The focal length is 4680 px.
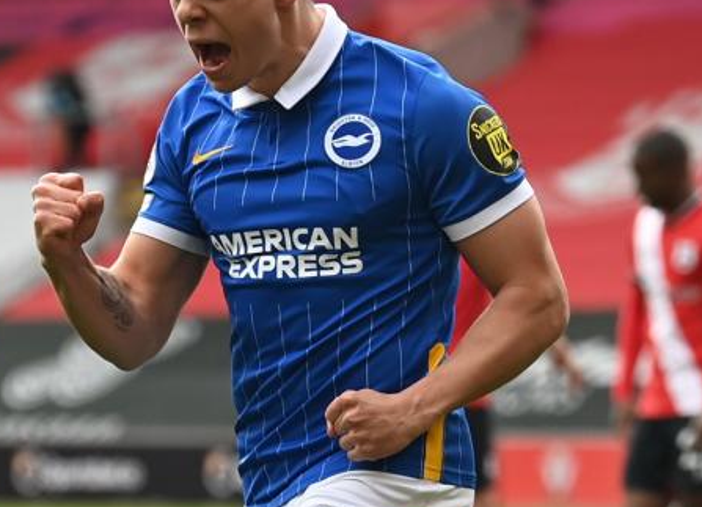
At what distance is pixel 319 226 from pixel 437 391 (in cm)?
46

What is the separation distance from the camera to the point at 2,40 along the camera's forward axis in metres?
59.1

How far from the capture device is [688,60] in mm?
49706

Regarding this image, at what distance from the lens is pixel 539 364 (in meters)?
39.2

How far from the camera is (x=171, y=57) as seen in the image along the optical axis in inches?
2175

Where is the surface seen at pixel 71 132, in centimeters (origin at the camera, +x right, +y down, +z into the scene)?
(-302, -131, 5062)

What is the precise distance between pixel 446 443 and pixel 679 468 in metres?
10.1

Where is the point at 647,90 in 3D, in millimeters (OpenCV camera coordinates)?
(3116, -1715, 49205)

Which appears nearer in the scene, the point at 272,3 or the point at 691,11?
the point at 272,3

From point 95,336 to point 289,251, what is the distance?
55cm

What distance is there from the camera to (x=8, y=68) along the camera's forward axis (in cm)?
5744

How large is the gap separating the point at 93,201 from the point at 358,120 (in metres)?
0.62

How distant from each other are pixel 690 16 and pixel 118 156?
6.46 m

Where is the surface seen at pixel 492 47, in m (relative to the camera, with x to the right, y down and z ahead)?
(1.56, -2.28, 51.81)

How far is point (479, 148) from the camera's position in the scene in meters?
9.27

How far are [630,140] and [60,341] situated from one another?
6673 mm

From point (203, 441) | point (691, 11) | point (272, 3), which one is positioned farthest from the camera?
point (691, 11)

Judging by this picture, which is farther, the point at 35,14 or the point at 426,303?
the point at 35,14

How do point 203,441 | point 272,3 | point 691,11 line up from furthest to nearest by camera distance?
point 691,11 > point 203,441 > point 272,3

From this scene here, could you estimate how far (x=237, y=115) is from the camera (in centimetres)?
983

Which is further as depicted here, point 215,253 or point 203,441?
point 203,441

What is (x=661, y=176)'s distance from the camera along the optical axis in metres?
19.4

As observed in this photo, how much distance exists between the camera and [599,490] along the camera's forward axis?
117 feet
